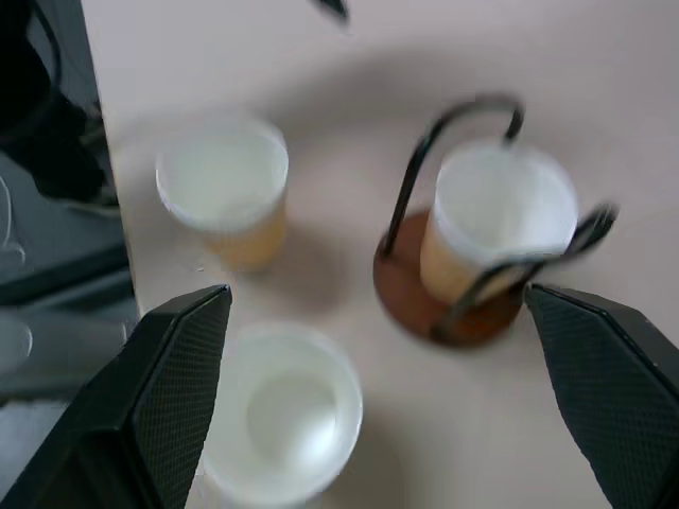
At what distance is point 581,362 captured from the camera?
8.0 cm

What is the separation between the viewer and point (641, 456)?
0.211 feet

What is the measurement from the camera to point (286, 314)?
0.932ft

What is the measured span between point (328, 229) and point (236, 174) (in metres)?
0.077

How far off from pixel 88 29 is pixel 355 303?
1.198 feet

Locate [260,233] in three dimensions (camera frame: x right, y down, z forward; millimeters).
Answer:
(-43, -12, 246)

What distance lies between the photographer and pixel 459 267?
0.232 metres

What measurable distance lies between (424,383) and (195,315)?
222 mm

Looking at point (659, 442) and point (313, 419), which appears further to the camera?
point (313, 419)

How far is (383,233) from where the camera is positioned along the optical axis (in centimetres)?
30.9

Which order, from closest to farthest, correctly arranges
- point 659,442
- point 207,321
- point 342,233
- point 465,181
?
point 659,442 < point 207,321 < point 465,181 < point 342,233

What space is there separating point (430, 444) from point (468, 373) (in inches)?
2.04

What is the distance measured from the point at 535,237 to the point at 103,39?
1.337 ft

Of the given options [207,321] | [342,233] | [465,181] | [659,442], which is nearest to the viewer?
[659,442]

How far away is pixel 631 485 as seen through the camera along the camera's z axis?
0.218 feet

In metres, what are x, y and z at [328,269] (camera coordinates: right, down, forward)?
(-0.004, 0.011, 0.299)

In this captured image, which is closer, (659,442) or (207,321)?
(659,442)

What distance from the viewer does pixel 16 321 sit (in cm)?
37.5

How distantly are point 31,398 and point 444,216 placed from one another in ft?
1.356

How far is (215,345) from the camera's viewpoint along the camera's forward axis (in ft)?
0.299

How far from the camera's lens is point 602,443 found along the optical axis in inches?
2.89

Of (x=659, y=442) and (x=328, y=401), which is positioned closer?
(x=659, y=442)

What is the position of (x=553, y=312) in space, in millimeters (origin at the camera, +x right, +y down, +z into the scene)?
(48, 13, 92)
